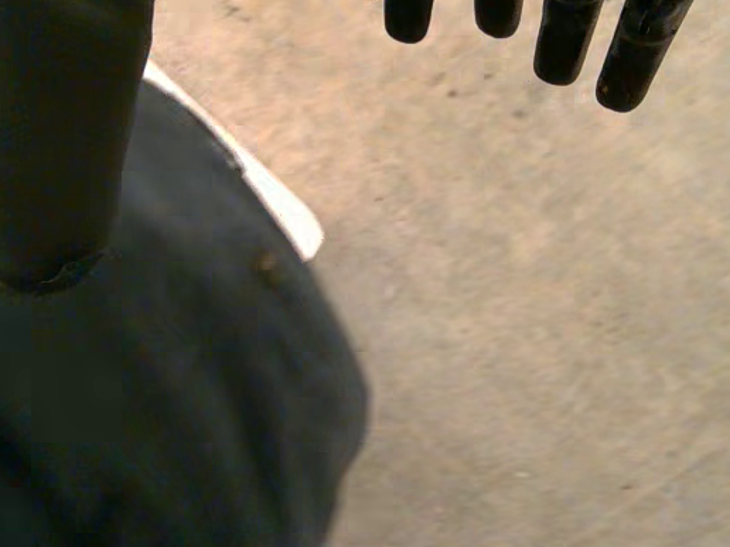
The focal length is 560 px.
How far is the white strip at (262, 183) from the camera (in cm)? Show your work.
Actual size ≈ 25.0 cm
Edge pixels: (175, 83), (318, 247)
Apparent size = √((318 - 175)² + (247 - 83)²) = 218 px
Distance from the camera = focal length × actual size / apparent size = 560 × 25.0 / 218 = 64.2 cm
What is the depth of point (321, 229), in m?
0.657
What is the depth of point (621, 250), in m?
0.630
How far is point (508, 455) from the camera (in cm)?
72.4
